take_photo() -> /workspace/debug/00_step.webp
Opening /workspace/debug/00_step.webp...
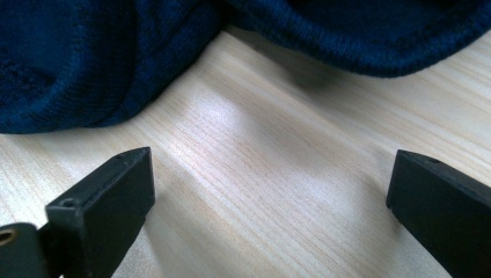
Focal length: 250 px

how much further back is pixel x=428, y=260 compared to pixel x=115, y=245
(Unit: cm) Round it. About 3 cm.
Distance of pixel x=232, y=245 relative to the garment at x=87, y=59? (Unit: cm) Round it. About 9 cm.
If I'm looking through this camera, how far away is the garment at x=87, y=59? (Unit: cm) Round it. About 9 cm.
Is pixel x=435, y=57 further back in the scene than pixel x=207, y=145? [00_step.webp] No.
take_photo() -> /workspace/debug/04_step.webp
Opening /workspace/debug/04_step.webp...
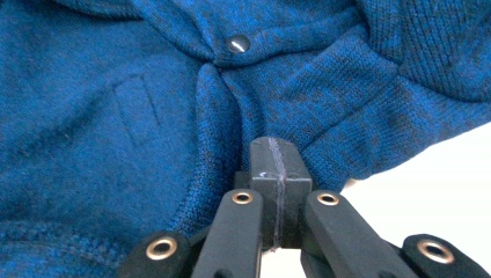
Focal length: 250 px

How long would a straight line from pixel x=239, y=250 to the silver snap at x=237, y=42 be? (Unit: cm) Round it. About 12 cm.
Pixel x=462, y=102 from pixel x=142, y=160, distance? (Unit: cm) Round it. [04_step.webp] About 17 cm.
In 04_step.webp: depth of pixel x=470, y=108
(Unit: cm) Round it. About 13 cm.
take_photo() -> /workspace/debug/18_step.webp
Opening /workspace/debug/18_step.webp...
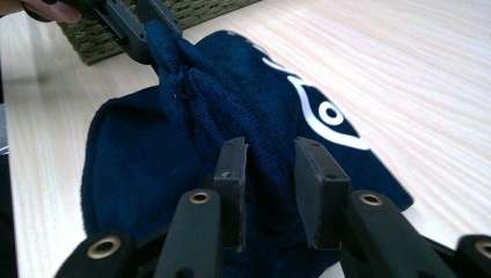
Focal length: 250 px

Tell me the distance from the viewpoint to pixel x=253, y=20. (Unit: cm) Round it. About 35 cm.
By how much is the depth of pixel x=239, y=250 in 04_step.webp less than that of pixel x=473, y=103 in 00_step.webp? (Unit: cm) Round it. 7 cm.
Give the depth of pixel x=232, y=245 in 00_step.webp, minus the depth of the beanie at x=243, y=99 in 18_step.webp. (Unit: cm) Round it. -3 cm.
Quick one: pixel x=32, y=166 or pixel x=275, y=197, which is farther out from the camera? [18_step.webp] Pixel x=32, y=166.
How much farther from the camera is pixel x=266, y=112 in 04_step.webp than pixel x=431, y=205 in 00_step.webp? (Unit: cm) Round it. 6 cm.
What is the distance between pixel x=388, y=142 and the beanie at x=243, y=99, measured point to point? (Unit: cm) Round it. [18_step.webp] About 15 cm.
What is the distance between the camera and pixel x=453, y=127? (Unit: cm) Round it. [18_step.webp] About 21 cm.
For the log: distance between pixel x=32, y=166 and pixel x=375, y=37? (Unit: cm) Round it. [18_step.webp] About 39 cm.
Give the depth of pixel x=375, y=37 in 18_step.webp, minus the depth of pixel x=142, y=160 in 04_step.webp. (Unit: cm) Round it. 19 cm.
